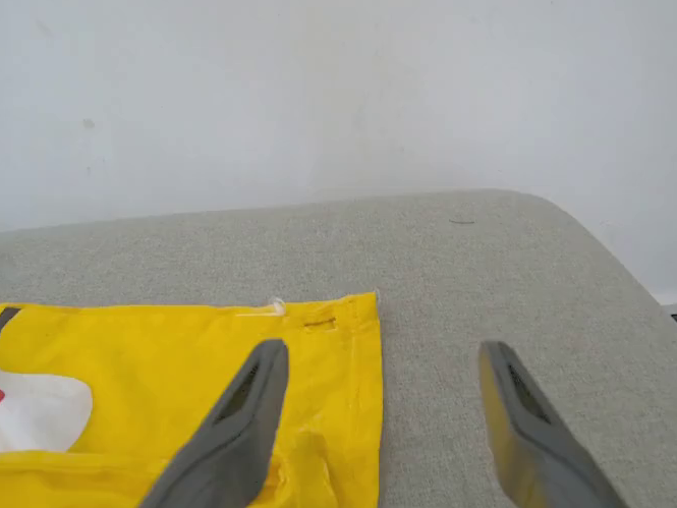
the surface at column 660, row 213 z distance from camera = 0.639 meters
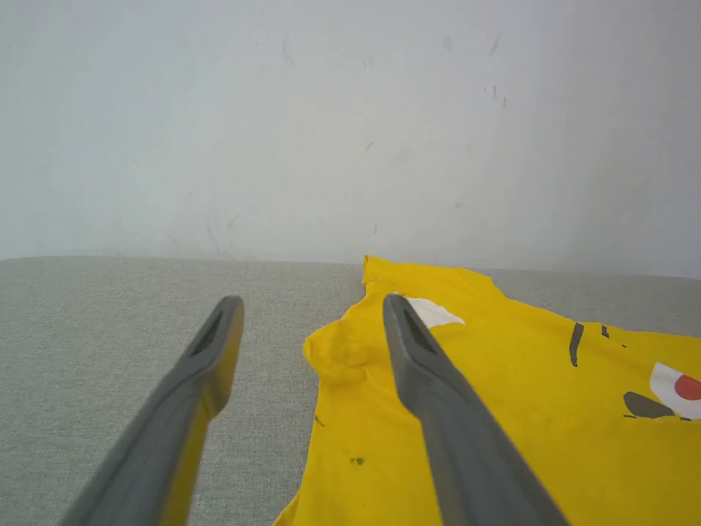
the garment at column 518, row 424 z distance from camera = 0.255 meters
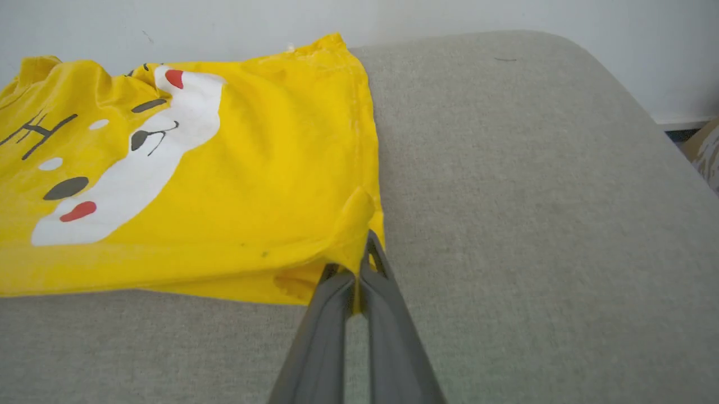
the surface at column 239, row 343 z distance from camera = 0.142 meters
